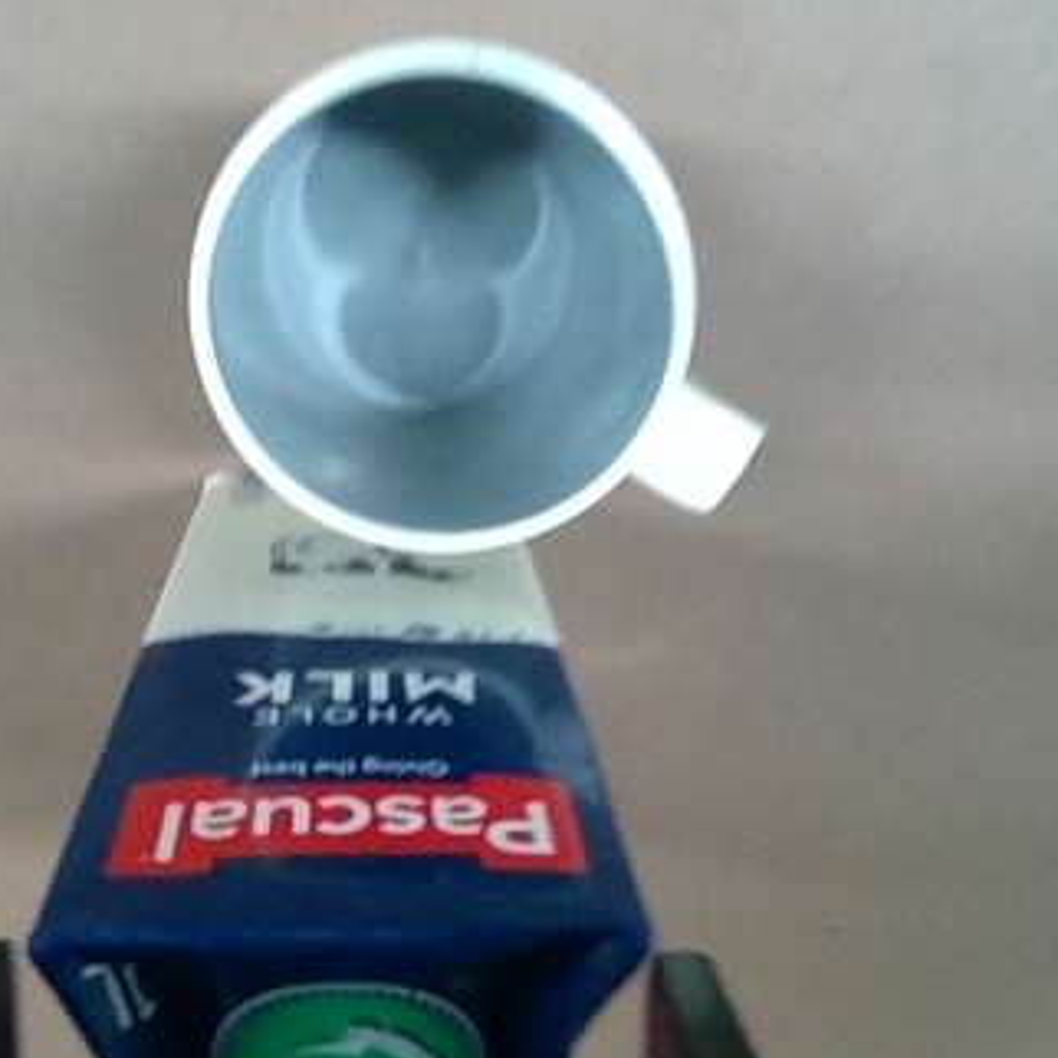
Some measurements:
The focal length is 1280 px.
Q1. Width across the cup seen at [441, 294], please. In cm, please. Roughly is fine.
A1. 8cm.

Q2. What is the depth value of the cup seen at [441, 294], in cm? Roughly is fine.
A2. 29cm.

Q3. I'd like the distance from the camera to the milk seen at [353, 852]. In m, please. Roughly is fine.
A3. 0.15m.

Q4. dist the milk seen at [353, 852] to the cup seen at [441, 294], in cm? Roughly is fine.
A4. 17cm.

